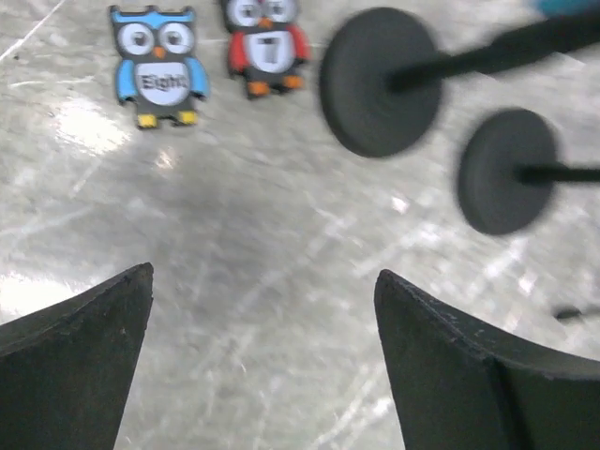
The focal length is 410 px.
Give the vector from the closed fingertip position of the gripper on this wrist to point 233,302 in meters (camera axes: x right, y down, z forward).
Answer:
(-0.036, 0.039, 0.152)

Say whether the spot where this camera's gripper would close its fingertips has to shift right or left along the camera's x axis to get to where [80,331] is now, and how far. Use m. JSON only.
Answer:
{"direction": "left", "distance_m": 0.037}

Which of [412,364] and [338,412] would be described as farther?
[338,412]

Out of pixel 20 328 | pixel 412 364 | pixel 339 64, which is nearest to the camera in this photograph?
pixel 20 328

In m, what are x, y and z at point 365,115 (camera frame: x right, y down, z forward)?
(0.047, -0.080, 0.300)

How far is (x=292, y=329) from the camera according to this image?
12.68 inches

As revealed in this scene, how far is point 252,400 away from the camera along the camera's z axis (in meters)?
0.32

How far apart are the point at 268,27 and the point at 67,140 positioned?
14.6cm

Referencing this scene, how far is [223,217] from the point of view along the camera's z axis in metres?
0.29

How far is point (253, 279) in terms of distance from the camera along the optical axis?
304 millimetres

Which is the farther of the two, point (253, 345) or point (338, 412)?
point (338, 412)

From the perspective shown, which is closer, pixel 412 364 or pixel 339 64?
pixel 412 364

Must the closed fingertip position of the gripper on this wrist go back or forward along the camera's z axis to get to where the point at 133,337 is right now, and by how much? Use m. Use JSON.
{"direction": "back", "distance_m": 0.022}

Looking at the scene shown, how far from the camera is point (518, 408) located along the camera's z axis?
62 mm

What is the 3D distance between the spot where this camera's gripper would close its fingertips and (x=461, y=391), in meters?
0.08

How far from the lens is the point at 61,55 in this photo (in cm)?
23.4

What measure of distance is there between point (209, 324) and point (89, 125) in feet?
0.52

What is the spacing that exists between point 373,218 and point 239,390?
173 mm

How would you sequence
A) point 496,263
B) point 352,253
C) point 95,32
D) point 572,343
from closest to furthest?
point 95,32
point 352,253
point 496,263
point 572,343

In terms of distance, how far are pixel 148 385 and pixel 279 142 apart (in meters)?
0.20

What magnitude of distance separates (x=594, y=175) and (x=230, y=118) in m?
0.27

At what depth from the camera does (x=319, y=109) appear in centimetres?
30.2

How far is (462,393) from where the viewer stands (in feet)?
0.26

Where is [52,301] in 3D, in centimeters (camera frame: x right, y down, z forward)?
(-16.1, 5.0, 25.3)

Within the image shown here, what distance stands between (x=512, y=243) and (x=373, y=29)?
0.24 meters

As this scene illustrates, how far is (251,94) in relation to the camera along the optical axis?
0.917 feet

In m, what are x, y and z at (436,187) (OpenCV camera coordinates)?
(0.117, -0.032, 0.353)
